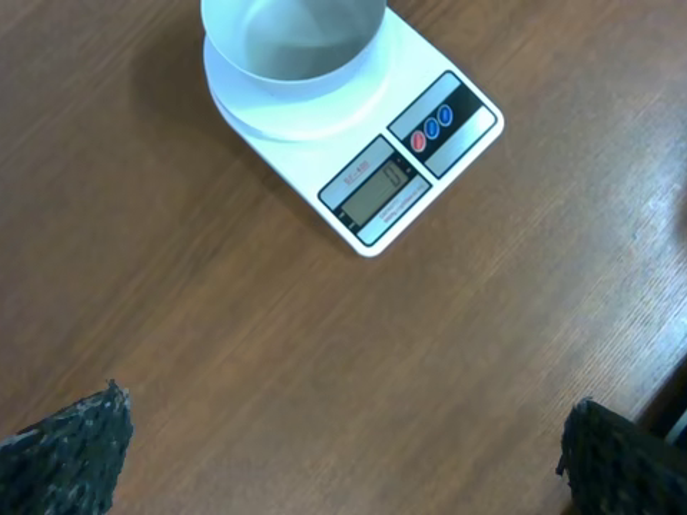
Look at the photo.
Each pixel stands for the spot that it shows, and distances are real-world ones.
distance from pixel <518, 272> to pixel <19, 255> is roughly 39 cm
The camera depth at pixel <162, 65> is 39 cm.
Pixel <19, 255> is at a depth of 37 cm.
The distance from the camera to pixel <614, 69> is 37 cm.
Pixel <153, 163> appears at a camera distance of 38 cm.
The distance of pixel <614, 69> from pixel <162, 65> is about 37 cm.
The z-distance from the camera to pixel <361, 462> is 33 cm.
